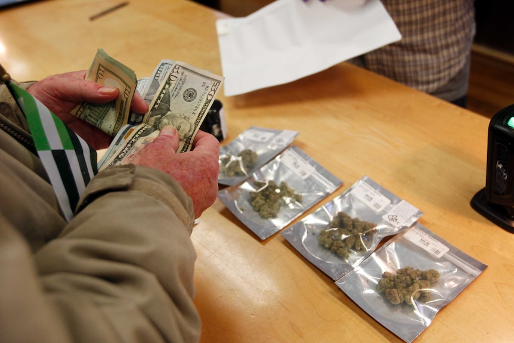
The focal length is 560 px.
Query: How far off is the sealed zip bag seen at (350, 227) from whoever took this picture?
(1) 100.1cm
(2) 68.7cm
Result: 2
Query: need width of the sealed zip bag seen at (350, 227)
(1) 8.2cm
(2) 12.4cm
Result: 1
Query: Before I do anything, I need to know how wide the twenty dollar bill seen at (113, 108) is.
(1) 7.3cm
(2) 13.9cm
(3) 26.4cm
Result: 1
